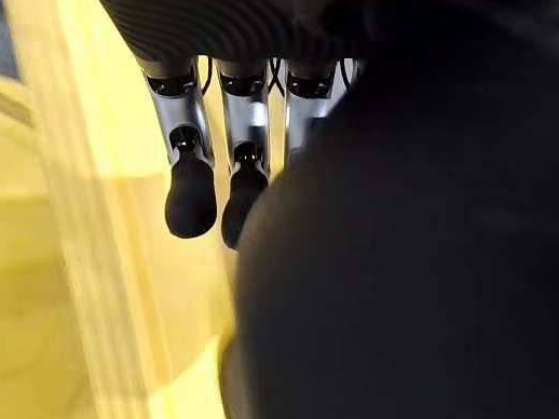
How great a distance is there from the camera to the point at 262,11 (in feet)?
0.22

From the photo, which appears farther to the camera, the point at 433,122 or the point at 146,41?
the point at 146,41

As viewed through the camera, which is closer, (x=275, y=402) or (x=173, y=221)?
(x=275, y=402)

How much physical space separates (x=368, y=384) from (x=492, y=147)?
0.135 feet

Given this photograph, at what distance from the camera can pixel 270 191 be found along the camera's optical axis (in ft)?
0.24

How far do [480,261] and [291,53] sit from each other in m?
0.06

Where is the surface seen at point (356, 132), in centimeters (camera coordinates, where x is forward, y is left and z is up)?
(6.3, -1.4, 1.4)

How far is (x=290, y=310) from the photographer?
0.205ft

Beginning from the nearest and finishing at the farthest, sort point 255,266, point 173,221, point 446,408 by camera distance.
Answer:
1. point 446,408
2. point 255,266
3. point 173,221

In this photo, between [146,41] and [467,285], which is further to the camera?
[146,41]

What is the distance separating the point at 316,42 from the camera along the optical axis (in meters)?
0.07

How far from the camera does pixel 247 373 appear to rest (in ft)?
0.23

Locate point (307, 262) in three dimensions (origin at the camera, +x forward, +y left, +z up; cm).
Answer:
(6.2, -0.5, -1.0)

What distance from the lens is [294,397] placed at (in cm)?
6.0

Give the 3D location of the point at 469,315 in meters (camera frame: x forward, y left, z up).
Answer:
(0.049, -0.027, -0.015)

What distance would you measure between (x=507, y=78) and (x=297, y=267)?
0.04 m

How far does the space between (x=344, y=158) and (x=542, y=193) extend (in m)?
0.03

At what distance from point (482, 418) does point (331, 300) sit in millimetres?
26

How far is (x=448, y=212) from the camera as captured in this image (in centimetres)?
5.3

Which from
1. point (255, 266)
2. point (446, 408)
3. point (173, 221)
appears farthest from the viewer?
point (173, 221)

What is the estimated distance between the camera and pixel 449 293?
0.167ft

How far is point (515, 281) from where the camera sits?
4.8cm
